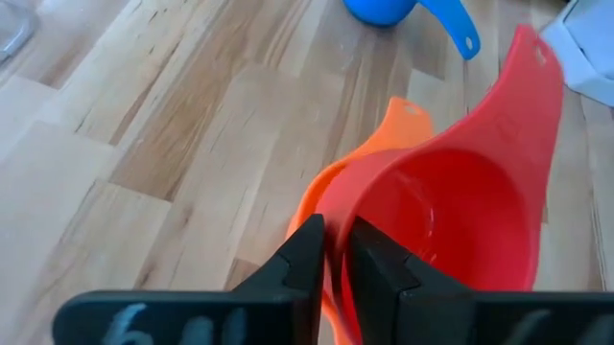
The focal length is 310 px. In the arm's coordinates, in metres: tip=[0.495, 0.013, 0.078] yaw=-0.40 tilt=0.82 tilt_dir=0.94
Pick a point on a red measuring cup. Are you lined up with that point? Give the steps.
Red measuring cup: pixel (448, 193)
Going straight down, the gripper lands at: (294, 267)
Error right in the image ≈ 0.045 m
Error up in the image ≈ 0.016 m
Image right, in the arm's axes = (cos(yaw), sin(yaw)) = (cos(-0.40), sin(-0.40)) = (0.921, -0.389)
Image up, in the arm's axes = (-sin(yaw), cos(yaw)) = (0.389, 0.921)
Move = error right × image right + error up × image up = 0.045 × (0.921, -0.389) + 0.016 × (0.389, 0.921) = (0.048, -0.003) m
Goal = tip + move = (0.495, 0.013) + (0.048, -0.003) = (0.543, 0.010) m
Distance to move = √(0.048² + (-0.003)²) = 0.048 m
Lined up (within 0.02 m)? 0.048 ≥ 0.02, so no
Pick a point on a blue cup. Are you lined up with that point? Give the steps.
Blue cup: pixel (451, 17)
Going straight down, the gripper lands at: (294, 267)
Error right in the image ≈ 0.113 m
Error up in the image ≈ 0.186 m
Image right, in the arm's axes = (cos(yaw), sin(yaw)) = (cos(-0.40), sin(-0.40)) = (0.921, -0.389)
Image up, in the arm's axes = (-sin(yaw), cos(yaw)) = (0.389, 0.921)
Move = error right × image right + error up × image up = 0.113 × (0.921, -0.389) + 0.186 × (0.389, 0.921) = (0.176, 0.127) m
Goal = tip + move = (0.495, 0.013) + (0.176, 0.127) = (0.671, 0.140) m
Distance to move = √(0.176² + 0.127²) = 0.217 m
Lined up (within 0.02 m)? 0.217 ≥ 0.02, so no
